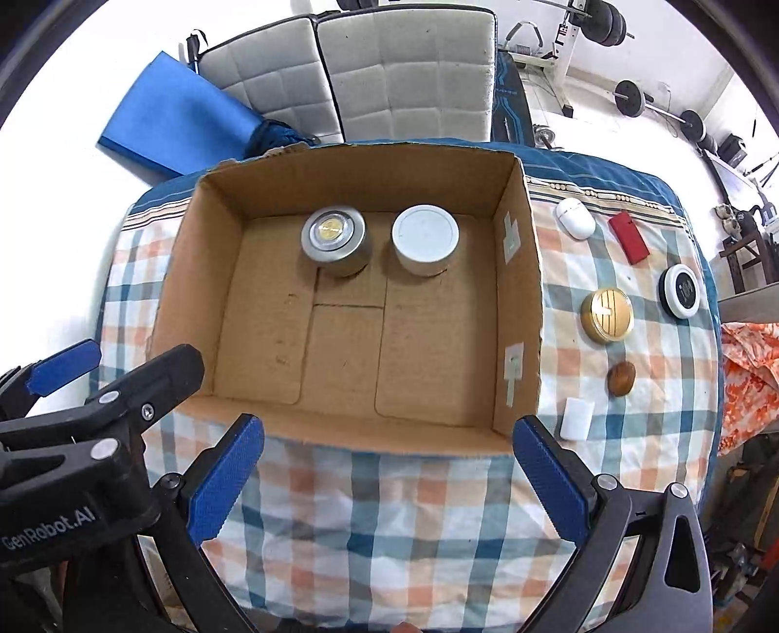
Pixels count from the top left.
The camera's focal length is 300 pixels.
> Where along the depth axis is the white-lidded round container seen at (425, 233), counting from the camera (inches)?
10.9 inches, roughly.
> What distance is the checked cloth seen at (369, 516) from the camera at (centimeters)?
The checked cloth seen at (369, 516) sits about 27.4 centimeters away.
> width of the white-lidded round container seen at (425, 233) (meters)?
I'd estimate 0.066 meters.
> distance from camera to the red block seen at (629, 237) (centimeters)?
The camera is 28.4 centimeters from the red block seen at (629, 237).
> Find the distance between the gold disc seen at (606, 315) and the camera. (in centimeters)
26.3 centimeters.
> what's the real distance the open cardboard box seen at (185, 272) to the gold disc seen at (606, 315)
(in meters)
approx 0.454 meters
